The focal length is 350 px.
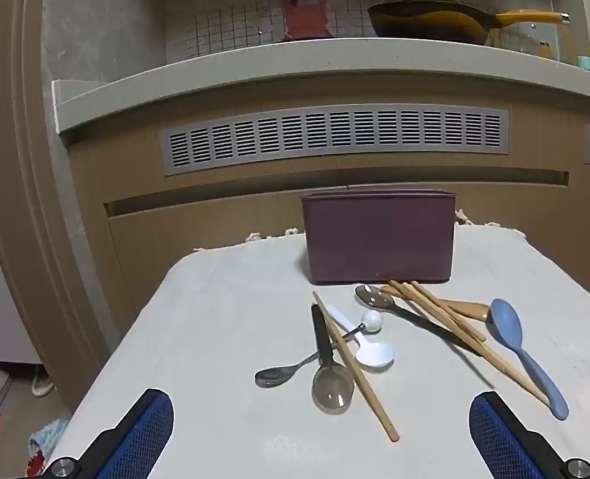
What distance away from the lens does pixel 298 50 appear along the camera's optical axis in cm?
47.6

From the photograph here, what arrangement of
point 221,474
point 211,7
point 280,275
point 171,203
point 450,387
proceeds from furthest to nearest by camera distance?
point 211,7
point 171,203
point 280,275
point 450,387
point 221,474

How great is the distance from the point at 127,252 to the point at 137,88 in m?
0.30

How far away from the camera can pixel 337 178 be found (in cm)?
57.1

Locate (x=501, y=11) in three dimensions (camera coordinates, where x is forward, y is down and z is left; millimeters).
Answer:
(875, -831, -682)

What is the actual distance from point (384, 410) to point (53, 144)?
65.3 cm

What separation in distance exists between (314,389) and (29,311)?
1.976ft

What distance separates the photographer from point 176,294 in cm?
46.1

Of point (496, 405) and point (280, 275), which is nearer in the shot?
point (496, 405)

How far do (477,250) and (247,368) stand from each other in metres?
0.39

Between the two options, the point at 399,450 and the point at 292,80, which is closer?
the point at 399,450

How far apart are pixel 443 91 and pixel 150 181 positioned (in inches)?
20.23

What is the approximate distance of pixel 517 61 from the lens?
0.45 meters

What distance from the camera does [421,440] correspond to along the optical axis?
20.1 cm

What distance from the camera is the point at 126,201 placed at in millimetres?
599

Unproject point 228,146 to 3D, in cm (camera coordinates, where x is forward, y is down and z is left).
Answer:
(55.4, -15.4, 10.8)

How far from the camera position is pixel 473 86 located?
19.52 inches

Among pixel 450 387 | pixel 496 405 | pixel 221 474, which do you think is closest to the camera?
pixel 496 405

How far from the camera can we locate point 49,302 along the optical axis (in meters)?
0.52

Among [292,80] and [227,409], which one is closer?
[227,409]

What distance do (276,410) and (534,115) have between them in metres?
0.62

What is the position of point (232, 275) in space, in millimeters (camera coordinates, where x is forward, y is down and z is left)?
(497, 50, 89)

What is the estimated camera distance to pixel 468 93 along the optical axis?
50.1 cm
